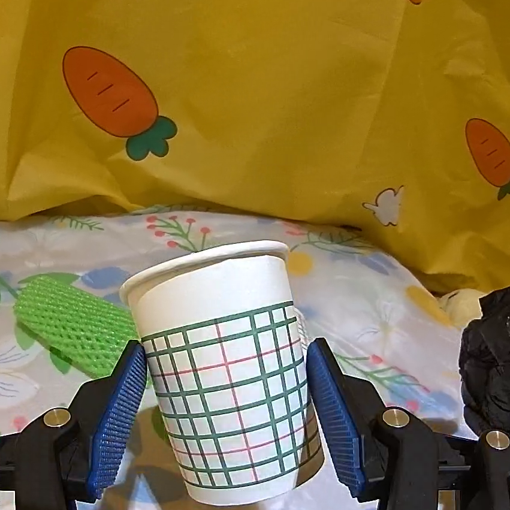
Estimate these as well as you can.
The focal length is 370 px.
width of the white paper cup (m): 0.046
